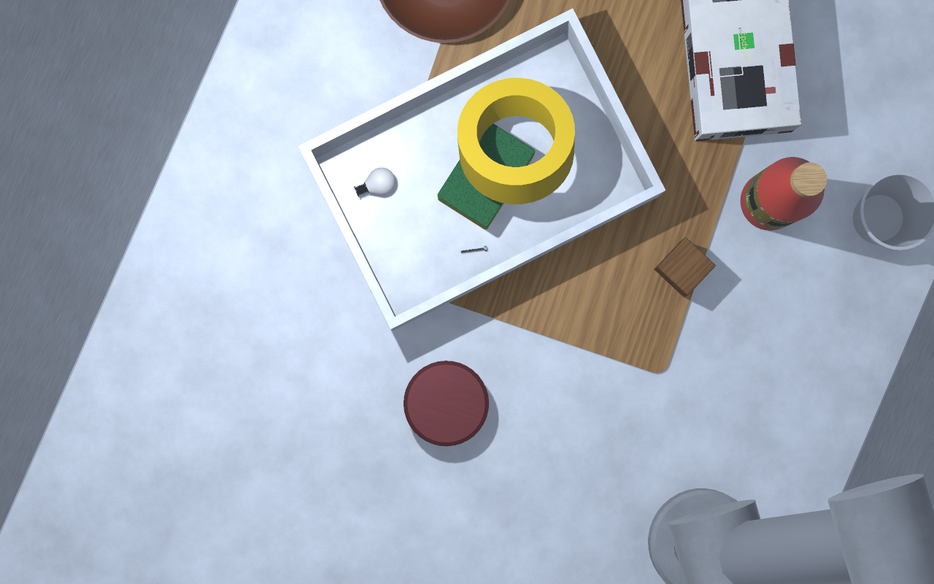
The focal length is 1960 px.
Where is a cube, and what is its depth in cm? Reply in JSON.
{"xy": [684, 267], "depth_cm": 194.1}
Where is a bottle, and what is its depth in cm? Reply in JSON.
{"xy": [783, 193], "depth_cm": 181.4}
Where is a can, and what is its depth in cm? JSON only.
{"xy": [446, 403], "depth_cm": 194.4}
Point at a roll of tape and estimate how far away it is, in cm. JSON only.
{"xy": [511, 104], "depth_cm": 192.1}
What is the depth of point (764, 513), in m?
1.976
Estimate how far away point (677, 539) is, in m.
1.780
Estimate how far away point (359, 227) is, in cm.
198.0
